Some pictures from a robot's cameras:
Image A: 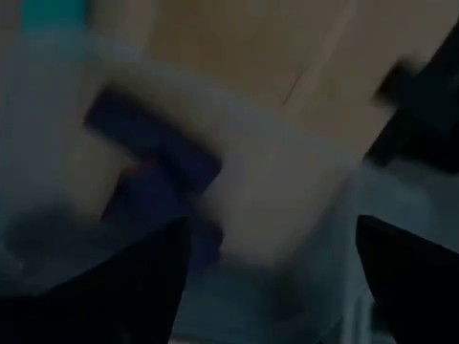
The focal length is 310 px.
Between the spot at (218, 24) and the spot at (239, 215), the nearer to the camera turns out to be the spot at (218, 24).
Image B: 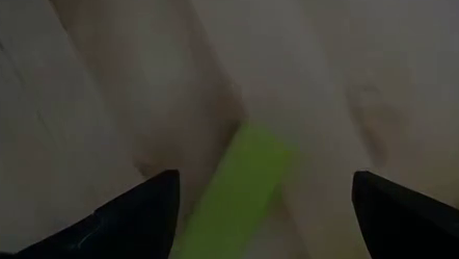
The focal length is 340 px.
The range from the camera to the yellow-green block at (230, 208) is 14.0 centimeters.
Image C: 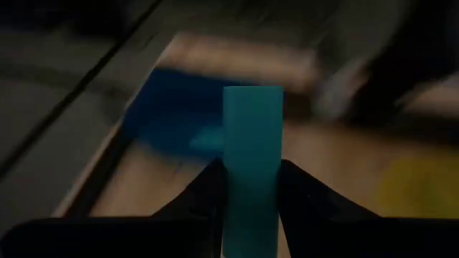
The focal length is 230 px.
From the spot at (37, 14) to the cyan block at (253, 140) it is 264.1 centimeters.
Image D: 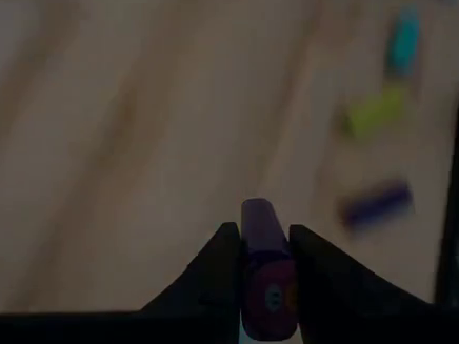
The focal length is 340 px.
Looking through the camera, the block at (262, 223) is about 10.3 centimeters away.
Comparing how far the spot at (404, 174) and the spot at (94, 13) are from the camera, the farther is the spot at (404, 174).
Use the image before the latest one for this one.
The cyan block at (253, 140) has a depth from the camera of 9.0 centimeters.
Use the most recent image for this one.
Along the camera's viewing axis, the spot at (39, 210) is 25.2 centimeters out.
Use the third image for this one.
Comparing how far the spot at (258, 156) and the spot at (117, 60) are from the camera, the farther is the spot at (117, 60).
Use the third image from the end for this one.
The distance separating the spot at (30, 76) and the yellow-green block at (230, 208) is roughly 9.9 centimeters.
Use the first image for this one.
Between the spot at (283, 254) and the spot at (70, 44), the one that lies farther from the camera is the spot at (283, 254).
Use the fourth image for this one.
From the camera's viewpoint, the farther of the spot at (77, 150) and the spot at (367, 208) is the spot at (367, 208).
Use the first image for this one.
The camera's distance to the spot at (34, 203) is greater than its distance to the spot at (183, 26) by 3.6 centimeters.
